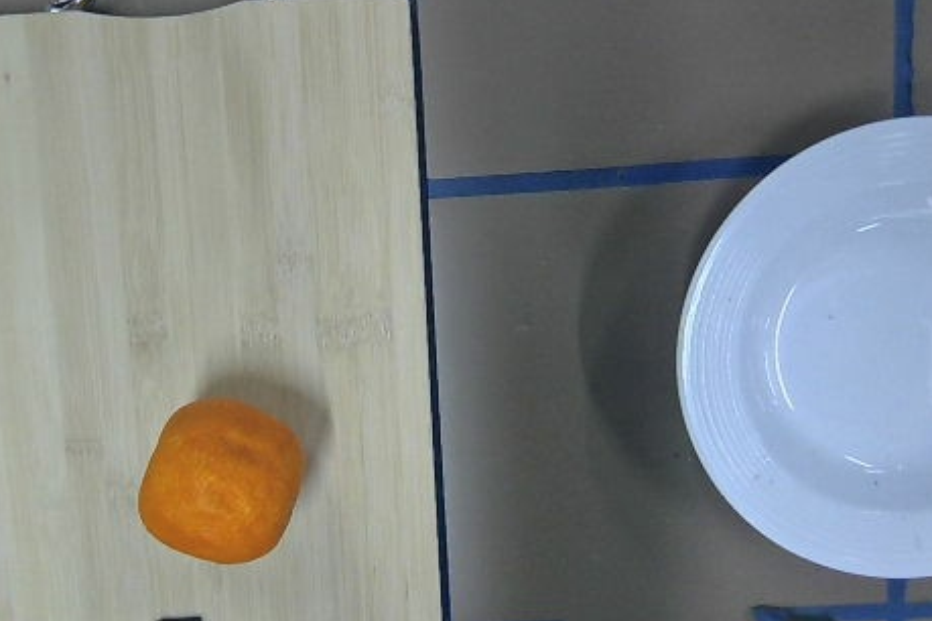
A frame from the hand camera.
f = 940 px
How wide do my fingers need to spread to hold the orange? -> 67 mm
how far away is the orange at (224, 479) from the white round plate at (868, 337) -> 322 mm
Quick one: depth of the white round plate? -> 472 mm
